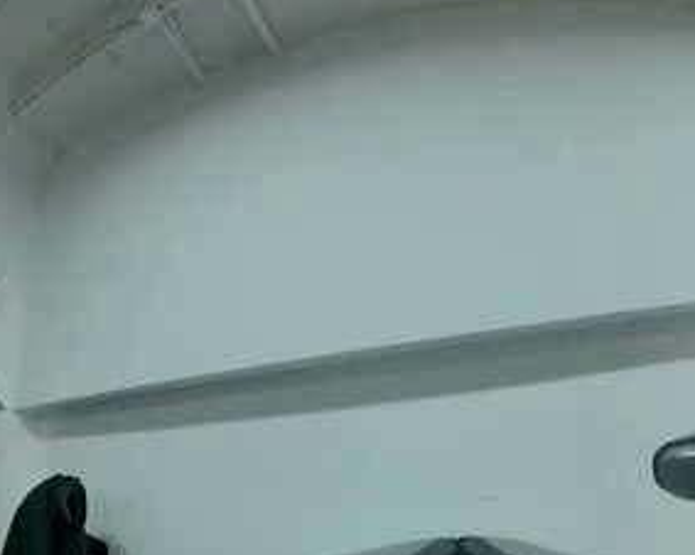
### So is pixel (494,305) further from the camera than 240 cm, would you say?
Nope.

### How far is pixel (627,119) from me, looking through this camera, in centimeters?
Its depth is about 112.9 cm.

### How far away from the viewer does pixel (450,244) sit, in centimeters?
Approximately 115.3 cm.

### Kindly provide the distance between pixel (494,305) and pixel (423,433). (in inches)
About 18.7 in.

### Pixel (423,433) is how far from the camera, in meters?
About 1.100 m from the camera.

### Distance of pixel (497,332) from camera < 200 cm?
Yep.

